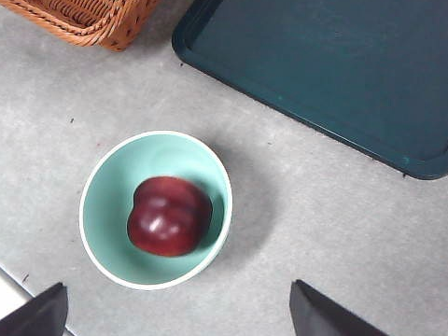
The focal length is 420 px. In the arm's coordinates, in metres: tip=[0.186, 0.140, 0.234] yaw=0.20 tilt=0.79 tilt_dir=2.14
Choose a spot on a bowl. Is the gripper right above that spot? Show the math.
Bowl: pixel (104, 205)
Where the gripper would land: (275, 330)
Offset right in the image ≈ -0.128 m
Offset up in the image ≈ 0.097 m
Image right, in the arm's axes = (cos(yaw), sin(yaw)) = (cos(0.20), sin(0.20)) = (0.980, 0.199)
Image up, in the arm's axes = (-sin(yaw), cos(yaw)) = (-0.199, 0.980)
Move = offset right × image right + offset up × image up = -0.128 × (0.980, 0.199) + 0.097 × (-0.199, 0.980) = (-0.145, 0.070) m
Goal = tip + move = (0.186, 0.140) + (-0.145, 0.070) = (0.041, 0.210) m
Length of the move = √((-0.145)² + 0.070²) = 0.161 m
Lined up (within 0.02 m)? 0.161 ≥ 0.02, so no
